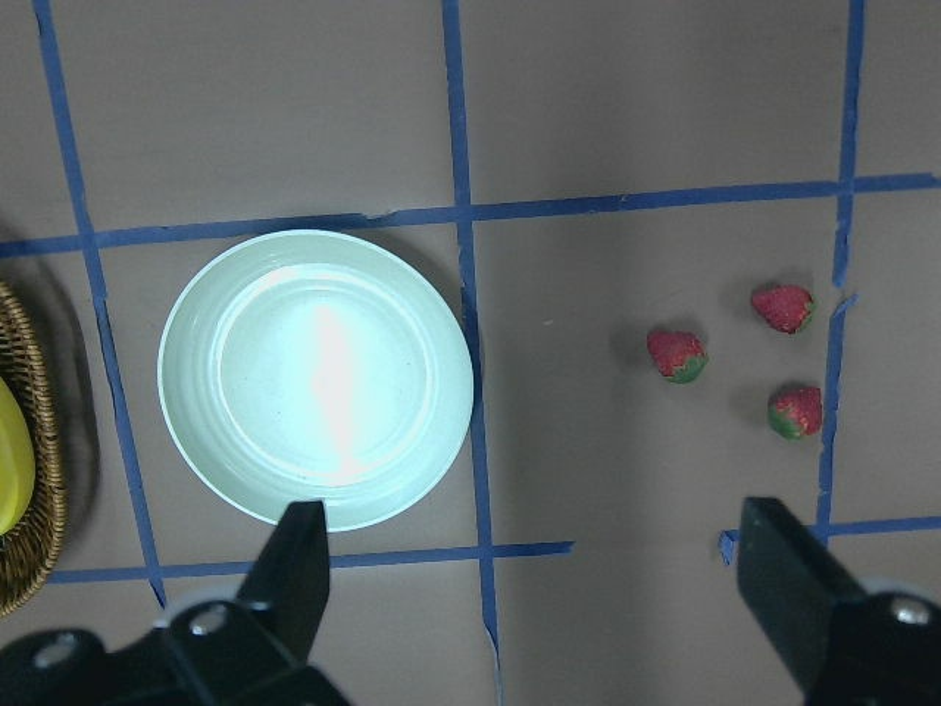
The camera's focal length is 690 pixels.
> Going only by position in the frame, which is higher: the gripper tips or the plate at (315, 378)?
The plate at (315, 378).
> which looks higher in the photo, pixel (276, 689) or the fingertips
The fingertips.
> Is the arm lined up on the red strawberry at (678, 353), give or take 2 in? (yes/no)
No.
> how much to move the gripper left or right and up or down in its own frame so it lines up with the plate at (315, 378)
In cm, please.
Left: 12.7 cm; down: 4.0 cm.
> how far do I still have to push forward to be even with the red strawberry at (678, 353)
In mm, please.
272 mm.
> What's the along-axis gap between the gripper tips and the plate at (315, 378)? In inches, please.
11.3 in.
